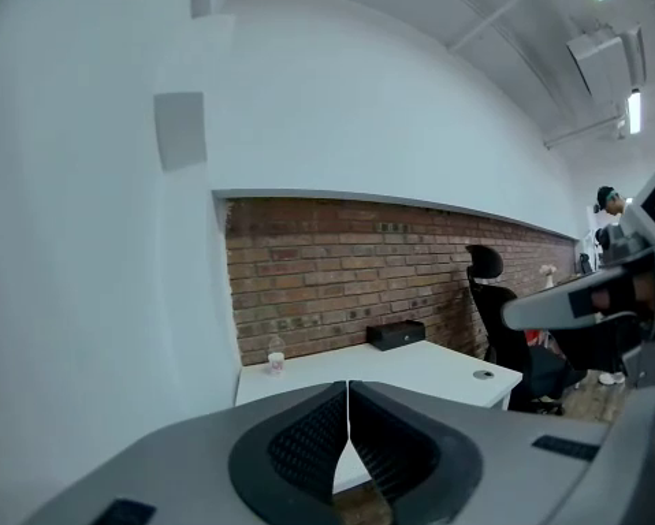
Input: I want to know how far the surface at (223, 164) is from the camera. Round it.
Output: 65 cm
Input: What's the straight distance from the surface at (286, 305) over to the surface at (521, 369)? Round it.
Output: 116 cm
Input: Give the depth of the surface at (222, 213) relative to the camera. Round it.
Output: 76 cm
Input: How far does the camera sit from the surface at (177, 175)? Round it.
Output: 56 cm
